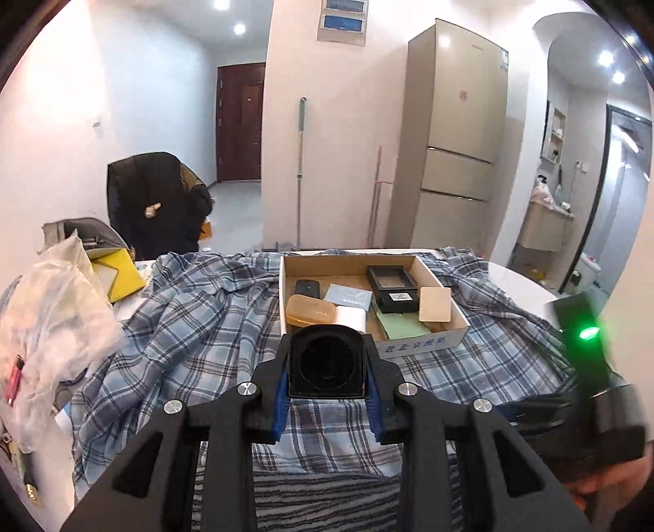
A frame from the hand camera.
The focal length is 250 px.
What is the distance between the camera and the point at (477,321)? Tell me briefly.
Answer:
36.0 centimetres.
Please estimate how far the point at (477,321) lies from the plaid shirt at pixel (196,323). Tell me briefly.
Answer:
Looks like 42.6 centimetres.
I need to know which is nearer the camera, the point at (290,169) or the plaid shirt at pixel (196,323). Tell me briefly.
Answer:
It looks like the plaid shirt at pixel (196,323) is nearer.
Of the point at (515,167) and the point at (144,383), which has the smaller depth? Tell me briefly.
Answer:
That would be the point at (144,383).
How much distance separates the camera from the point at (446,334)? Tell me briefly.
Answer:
Roughly 28.8 centimetres.
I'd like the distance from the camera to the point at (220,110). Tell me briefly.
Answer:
About 330.0 centimetres from the camera.
